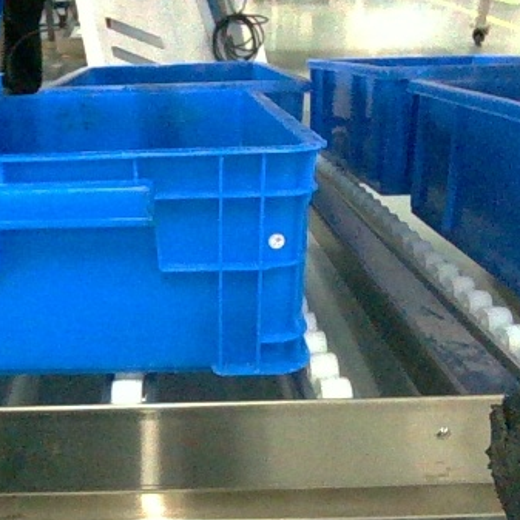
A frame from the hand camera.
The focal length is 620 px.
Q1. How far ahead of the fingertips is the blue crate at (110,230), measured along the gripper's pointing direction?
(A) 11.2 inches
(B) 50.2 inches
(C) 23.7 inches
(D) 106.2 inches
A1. A

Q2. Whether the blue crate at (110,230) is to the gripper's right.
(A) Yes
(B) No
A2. B

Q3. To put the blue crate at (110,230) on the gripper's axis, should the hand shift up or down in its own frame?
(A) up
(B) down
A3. B

